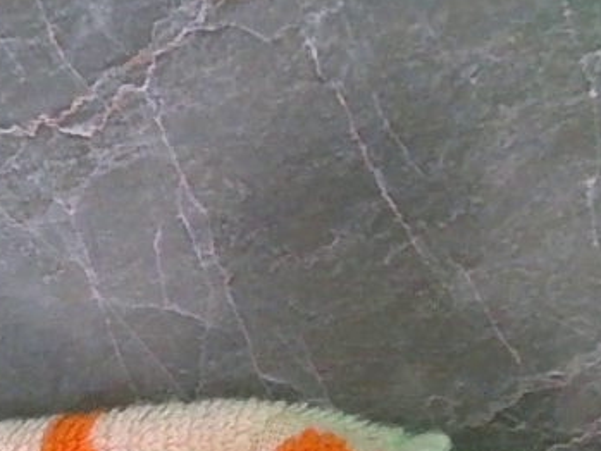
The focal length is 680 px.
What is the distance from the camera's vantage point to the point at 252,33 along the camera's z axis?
0.086 metres

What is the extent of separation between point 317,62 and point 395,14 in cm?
1.1

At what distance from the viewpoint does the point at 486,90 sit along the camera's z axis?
3.30 inches

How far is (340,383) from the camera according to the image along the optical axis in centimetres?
8.9

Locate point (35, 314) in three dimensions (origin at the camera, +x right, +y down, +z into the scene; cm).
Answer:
(-3.6, 1.2, 9.2)

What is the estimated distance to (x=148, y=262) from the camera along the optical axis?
0.090 m

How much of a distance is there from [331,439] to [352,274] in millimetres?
22

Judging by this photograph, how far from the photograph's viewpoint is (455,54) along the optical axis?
0.084 meters

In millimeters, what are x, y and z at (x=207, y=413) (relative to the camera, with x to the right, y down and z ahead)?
(-12, 25, 89)

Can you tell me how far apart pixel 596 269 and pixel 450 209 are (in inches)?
0.79

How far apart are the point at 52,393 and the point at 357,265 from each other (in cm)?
4.6

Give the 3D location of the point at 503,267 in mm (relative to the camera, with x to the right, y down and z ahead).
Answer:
(26, 5, 85)

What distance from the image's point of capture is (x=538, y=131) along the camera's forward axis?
8.4cm

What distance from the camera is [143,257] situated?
90 millimetres

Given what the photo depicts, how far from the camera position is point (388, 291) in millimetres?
87

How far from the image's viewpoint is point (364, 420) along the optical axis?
8.9cm
